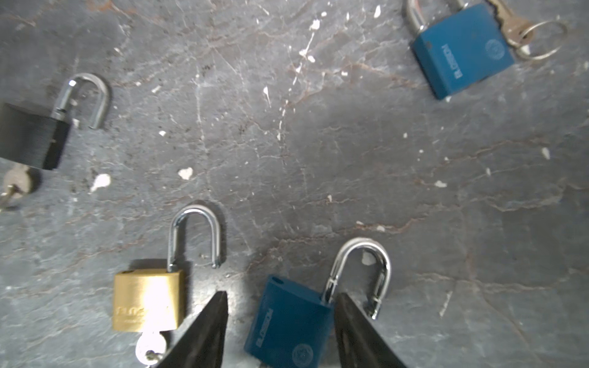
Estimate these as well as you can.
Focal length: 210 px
> In image coordinates where x increases rightward, what sign, negative or positive, does the horizontal displacement from the open blue padlock near (287, 321) to the brass padlock near (148, 299) have? Format: JSON
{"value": "negative"}
> A curtain drawn sideways across the camera's view hides the ringed key near (516, 27) sooner than the brass padlock near (148, 299). Was it drawn from the left or right? Format: JSON
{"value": "right"}
> If I'm looking into the lens and want the open blue padlock near (287, 321) moved next to the shut blue padlock near (462, 51), do I move it to my right or left? Format: JSON
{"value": "left"}
> Starting from the middle of the photo, should the arm slide right or left to avoid the shut blue padlock near (462, 51)? Format: JSON
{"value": "left"}
> Treating the image as a 2D array with row 0 at the bottom, is the open blue padlock near (287, 321) in a higher-numbered row than the shut blue padlock near (462, 51)? Format: JSON
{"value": "no"}
